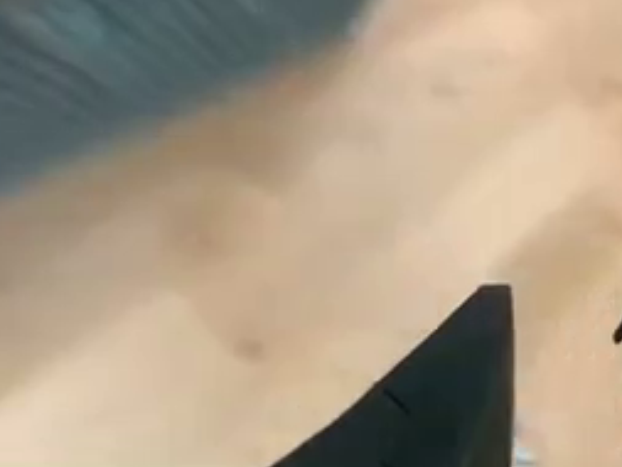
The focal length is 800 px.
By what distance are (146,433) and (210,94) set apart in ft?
0.558

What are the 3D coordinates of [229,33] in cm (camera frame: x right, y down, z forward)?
(-3.6, -9.3, 38.1)

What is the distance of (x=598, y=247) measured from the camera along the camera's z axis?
0.471 metres

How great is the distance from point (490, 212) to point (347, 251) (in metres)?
0.097

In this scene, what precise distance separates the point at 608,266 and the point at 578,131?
0.105 metres

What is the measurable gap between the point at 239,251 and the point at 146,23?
11.7 centimetres

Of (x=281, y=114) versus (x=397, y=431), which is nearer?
(x=397, y=431)

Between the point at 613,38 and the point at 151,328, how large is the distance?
418mm

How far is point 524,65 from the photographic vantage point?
53.4 cm

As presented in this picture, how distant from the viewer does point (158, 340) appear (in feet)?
1.196

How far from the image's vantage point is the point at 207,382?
361 mm

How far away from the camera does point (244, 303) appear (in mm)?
384

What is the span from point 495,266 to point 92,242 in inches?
8.06

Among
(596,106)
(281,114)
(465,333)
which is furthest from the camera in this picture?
(596,106)

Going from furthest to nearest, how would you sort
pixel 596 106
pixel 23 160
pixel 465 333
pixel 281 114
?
pixel 596 106 > pixel 281 114 > pixel 23 160 > pixel 465 333

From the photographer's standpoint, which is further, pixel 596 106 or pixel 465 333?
pixel 596 106

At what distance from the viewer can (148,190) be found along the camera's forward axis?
0.398 meters

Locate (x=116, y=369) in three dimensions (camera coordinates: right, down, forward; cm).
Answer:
(-7.5, 5.5, 35.3)

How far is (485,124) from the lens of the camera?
0.492 m

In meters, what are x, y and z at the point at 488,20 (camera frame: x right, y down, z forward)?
(0.123, -0.150, 0.544)

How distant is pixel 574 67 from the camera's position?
0.551 meters

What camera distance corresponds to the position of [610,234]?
480mm
